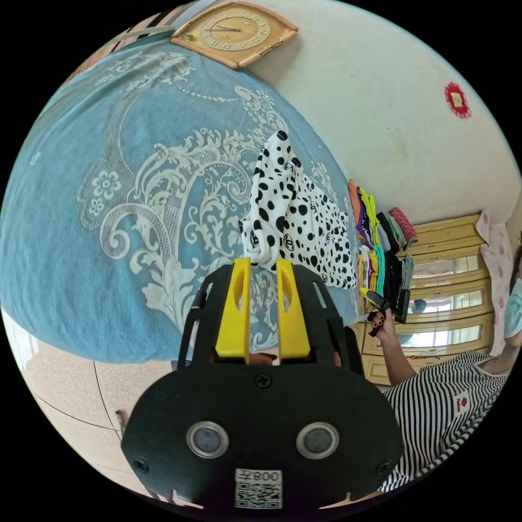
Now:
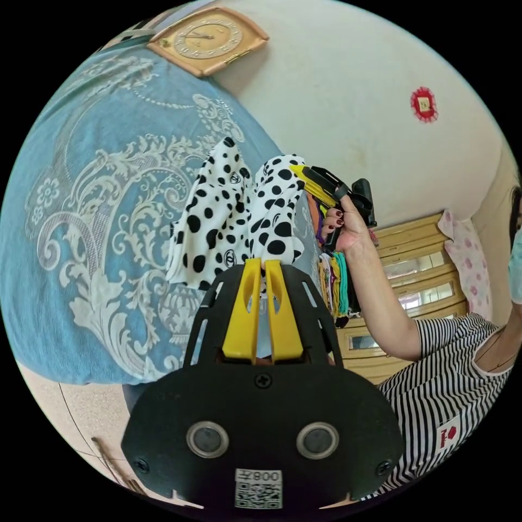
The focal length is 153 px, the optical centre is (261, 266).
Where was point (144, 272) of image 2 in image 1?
[214, 259]
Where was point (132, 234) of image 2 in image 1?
[202, 225]
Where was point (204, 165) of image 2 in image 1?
[260, 158]
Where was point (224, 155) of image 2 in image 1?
[278, 148]
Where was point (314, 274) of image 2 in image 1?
[353, 265]
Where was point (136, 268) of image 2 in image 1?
[207, 256]
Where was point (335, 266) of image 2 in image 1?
[374, 259]
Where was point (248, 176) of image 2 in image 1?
[299, 165]
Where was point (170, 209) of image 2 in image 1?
[233, 201]
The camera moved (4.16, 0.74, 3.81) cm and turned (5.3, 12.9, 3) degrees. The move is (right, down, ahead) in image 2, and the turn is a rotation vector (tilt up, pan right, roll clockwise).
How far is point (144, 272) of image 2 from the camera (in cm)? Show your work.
Same point in image 1: (214, 259)
Lens distortion: too large to triangulate
Depth ≈ 18.8 cm
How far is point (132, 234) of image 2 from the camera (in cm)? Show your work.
Same point in image 1: (202, 225)
Lens distortion: too large to triangulate
Depth ≈ 18.1 cm
